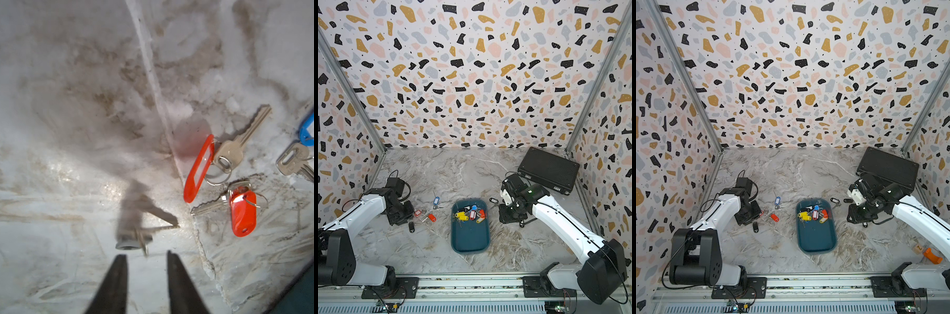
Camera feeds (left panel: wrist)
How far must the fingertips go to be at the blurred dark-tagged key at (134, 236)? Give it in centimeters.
5.5
